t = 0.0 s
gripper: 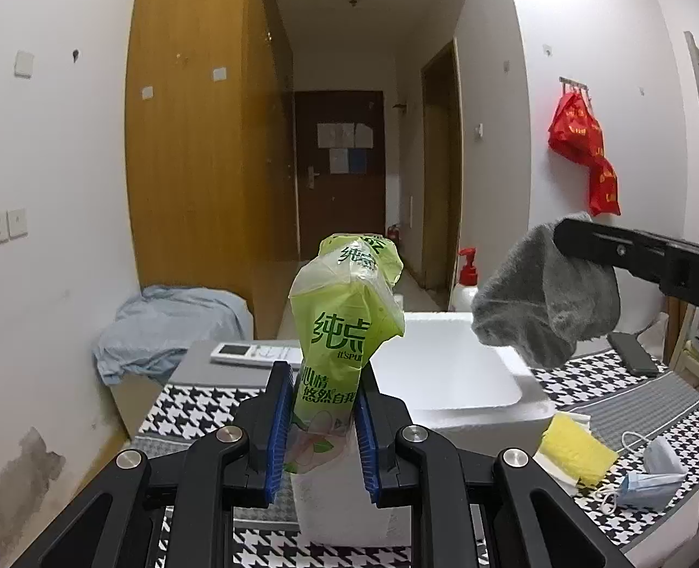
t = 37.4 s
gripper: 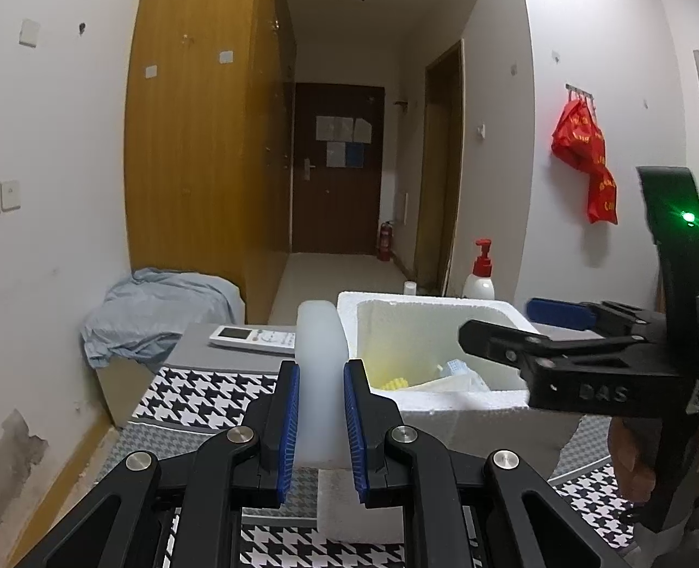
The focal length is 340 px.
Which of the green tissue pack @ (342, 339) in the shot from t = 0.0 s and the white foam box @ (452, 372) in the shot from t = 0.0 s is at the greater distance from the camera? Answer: The white foam box.
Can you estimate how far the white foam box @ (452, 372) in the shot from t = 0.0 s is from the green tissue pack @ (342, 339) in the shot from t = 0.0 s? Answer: About 0.285 meters.
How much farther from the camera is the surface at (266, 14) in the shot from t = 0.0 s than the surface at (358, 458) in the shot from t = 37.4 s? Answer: 1.501 meters.
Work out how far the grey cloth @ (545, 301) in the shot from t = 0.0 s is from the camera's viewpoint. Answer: About 0.158 meters.
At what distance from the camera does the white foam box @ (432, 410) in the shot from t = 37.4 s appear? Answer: About 0.166 meters.
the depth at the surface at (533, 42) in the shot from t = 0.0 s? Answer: About 1.095 meters.
